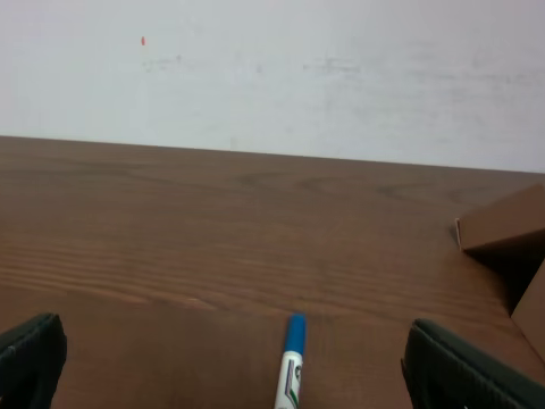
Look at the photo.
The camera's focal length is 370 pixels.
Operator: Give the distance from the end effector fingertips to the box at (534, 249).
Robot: 14.2 inches
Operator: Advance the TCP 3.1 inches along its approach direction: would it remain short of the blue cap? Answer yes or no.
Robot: yes
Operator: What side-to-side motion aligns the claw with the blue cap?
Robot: right by 2.1 inches
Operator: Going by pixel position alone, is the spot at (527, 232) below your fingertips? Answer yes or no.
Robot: no
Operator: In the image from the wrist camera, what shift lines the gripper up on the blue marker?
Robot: right by 1.7 inches, down by 5.7 inches
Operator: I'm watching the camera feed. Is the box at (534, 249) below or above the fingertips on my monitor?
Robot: above
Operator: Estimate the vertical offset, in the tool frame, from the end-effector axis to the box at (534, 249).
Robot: down by 4.3 inches
